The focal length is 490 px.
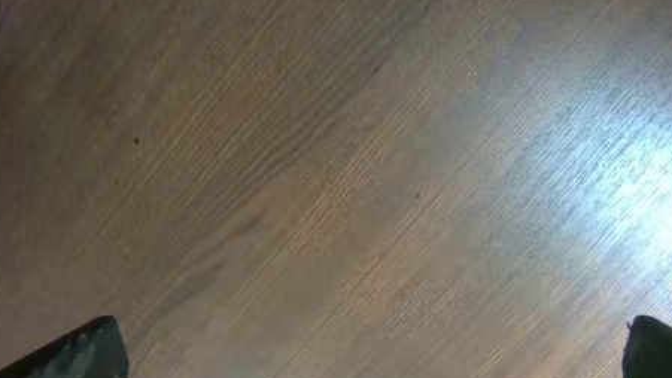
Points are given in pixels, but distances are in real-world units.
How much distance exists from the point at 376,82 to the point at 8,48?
0.200 m

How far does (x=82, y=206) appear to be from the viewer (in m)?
0.295

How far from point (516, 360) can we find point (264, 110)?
0.238 m

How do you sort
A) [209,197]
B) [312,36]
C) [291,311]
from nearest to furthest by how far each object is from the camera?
1. [312,36]
2. [209,197]
3. [291,311]

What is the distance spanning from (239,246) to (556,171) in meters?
0.203

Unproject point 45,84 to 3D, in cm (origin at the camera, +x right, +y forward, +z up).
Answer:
(-15.9, 27.6, 5.8)

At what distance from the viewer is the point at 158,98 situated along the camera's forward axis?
279 mm

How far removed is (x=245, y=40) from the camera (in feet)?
0.888

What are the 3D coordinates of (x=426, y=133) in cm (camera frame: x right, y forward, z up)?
(5.5, 28.6, 3.4)

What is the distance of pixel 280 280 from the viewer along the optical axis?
1.016ft

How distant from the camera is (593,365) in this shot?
0.332 metres

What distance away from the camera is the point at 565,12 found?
0.268 metres

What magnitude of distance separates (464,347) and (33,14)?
1.063ft

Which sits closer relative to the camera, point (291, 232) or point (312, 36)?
point (312, 36)

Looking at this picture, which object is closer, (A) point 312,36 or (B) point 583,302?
(A) point 312,36

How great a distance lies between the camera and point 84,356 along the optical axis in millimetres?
87

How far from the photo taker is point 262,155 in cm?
28.8

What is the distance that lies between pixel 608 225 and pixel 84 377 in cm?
31.0

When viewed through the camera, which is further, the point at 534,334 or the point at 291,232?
the point at 534,334

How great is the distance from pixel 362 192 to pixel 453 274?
82 millimetres

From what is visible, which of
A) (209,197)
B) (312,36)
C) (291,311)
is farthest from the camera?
(291,311)

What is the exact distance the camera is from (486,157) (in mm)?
290

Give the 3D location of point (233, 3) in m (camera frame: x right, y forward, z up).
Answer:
(-0.056, 0.265, 0.102)
